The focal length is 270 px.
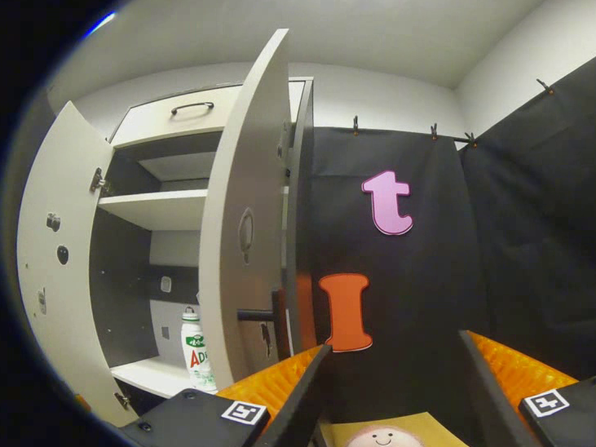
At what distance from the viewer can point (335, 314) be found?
0.807 meters

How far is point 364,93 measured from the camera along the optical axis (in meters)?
1.721

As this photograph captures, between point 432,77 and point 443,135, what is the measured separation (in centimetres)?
134.2

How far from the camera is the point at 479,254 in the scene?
81.4cm

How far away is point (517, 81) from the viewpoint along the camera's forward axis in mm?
996

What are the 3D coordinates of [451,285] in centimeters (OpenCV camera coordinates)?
(53.3, 26.0, 78.4)

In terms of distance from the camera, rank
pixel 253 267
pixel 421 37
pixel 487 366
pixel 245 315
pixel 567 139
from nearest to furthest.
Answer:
1. pixel 487 366
2. pixel 245 315
3. pixel 253 267
4. pixel 567 139
5. pixel 421 37

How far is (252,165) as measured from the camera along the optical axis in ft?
0.789

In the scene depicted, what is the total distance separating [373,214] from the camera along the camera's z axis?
2.983ft

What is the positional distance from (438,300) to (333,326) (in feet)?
1.256

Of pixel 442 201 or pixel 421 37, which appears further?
pixel 421 37

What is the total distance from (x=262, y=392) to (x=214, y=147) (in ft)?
1.886

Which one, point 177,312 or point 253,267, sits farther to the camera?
point 177,312

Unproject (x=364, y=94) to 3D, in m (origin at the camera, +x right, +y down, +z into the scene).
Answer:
(0.426, -1.120, 1.716)

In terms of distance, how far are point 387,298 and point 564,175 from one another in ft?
2.508

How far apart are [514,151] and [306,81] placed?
31.73 inches

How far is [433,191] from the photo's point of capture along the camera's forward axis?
0.922m

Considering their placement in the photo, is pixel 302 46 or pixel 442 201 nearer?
pixel 442 201

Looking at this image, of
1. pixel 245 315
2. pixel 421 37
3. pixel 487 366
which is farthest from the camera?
pixel 421 37

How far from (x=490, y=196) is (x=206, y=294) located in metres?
1.053

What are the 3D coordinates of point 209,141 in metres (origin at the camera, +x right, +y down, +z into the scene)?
(-0.211, -0.201, 0.540)

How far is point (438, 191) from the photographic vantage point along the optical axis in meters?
0.923

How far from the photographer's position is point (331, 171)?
98.6 cm
